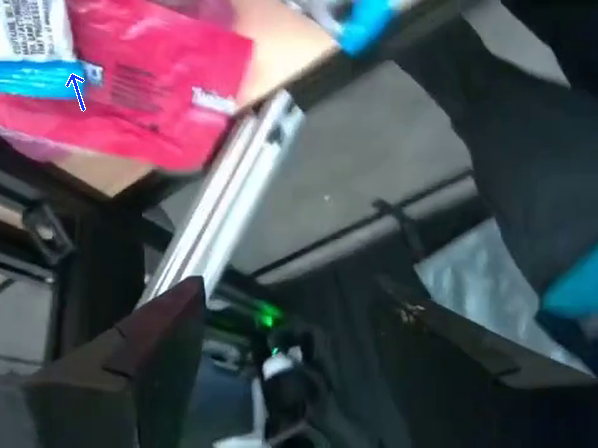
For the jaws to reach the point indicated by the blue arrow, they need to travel 7.1 centimeters to the left, 5.7 centimeters up and 4.6 centimeters forward.
